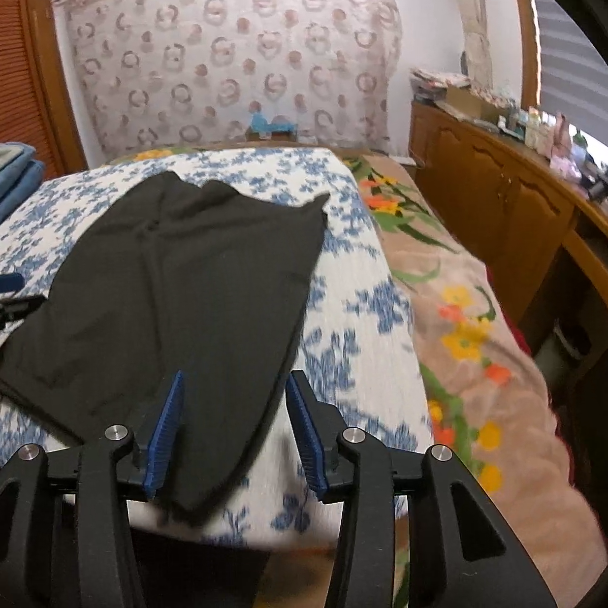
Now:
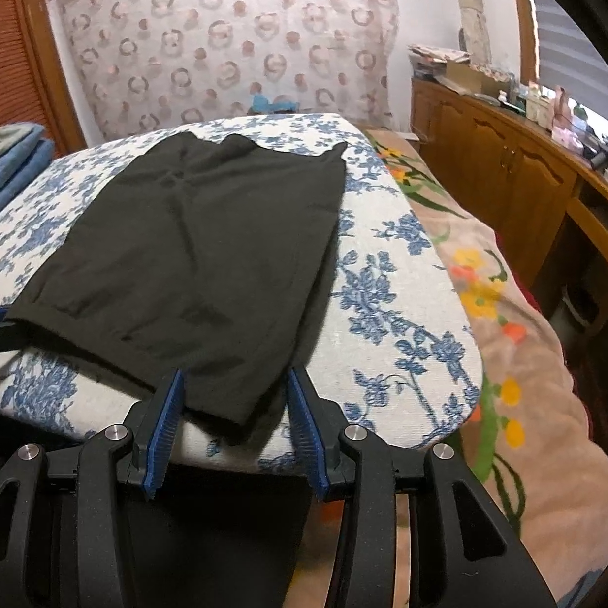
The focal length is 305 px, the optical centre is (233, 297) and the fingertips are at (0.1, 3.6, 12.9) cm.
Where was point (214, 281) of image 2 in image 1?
[181, 358]
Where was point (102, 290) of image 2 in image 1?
[76, 359]
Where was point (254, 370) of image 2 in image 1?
[213, 460]
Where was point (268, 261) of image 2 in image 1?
[235, 337]
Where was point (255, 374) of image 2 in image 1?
[214, 463]
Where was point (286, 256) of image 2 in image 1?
[253, 335]
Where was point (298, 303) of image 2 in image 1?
[261, 389]
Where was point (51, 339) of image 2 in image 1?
[25, 399]
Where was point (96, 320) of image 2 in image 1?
[68, 390]
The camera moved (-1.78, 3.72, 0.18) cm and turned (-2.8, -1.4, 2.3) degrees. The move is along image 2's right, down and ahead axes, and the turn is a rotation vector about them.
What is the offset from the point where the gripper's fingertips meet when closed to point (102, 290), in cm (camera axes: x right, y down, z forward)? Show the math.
Same point in image 1: (76, 359)
Lens distortion: too large to triangulate
Depth ≈ 16.6 cm
Right of the camera ≈ -7.6 cm
Down from the camera ≈ -0.4 cm
From the fingertips = (right, down, depth) - fingertips = (-7.6, -0.4, 16.6) - (0.1, 3.6, 12.9) = (-7.7, -4.0, 3.7) cm
Is that point where the fingertips would close? no
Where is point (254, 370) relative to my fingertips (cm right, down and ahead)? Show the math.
Same point in image 1: (213, 460)
Lens distortion: too large to triangulate
Depth ≈ 12.1 cm
Right of the camera = (x - centre x) · depth / focal length = (254 - 233) · 12.1 / 305 = 0.8 cm
Down from the camera = (y - centre y) · depth / focal length = (370 - 297) · 12.1 / 305 = 2.9 cm
From the fingertips = (right, down, depth) - fingertips = (0.8, 2.9, 12.1) - (0.1, 3.6, 12.9) = (0.7, -0.7, -0.8) cm
Is that point where the fingertips would close? yes
